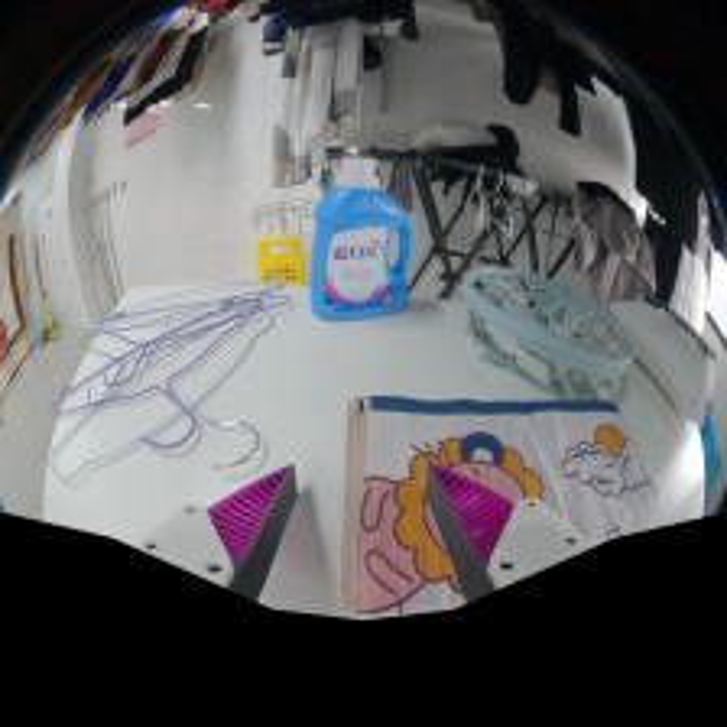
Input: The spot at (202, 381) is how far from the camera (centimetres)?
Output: 28.1
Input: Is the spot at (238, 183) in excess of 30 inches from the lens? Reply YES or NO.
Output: YES
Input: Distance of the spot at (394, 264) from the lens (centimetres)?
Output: 42.3
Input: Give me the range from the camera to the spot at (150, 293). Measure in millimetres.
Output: 470
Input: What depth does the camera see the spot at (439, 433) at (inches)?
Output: 9.4
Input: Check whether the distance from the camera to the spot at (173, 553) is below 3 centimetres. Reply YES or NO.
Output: NO
